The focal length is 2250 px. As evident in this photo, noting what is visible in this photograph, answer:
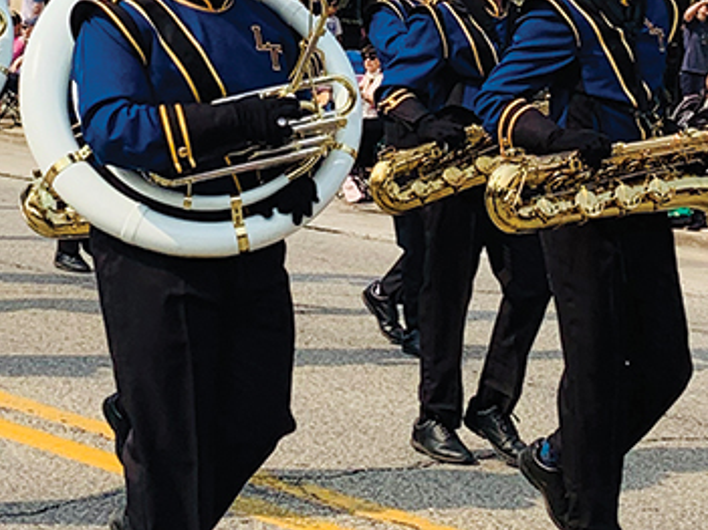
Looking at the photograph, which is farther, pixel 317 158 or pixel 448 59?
pixel 448 59

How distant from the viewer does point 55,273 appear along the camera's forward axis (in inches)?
494

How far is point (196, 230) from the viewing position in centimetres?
544

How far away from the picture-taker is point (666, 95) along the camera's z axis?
264 inches

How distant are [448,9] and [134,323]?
341 cm

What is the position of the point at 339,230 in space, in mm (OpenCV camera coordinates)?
(-103, -248, 16293)

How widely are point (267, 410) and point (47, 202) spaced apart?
130 cm

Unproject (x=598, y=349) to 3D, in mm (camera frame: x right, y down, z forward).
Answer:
(681, 237, 6354)

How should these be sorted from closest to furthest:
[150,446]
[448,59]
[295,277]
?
1. [150,446]
2. [448,59]
3. [295,277]

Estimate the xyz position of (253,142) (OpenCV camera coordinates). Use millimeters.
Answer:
(-242, -296, 5394)

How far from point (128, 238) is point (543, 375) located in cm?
479

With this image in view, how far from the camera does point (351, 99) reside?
571cm

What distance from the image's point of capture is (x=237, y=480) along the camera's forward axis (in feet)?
18.5

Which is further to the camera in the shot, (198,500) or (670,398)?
(670,398)

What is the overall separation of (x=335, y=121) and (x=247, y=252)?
15.6 inches

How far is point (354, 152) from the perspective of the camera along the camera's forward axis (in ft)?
19.2

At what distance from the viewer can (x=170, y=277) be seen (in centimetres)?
545

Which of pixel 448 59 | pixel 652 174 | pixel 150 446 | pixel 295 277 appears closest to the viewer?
pixel 150 446

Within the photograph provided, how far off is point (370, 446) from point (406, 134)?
4.21ft

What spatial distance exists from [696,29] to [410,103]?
12.2 m

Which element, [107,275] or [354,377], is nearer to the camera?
[107,275]

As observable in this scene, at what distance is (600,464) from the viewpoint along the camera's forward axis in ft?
20.9

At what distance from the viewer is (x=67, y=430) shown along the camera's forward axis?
8187mm
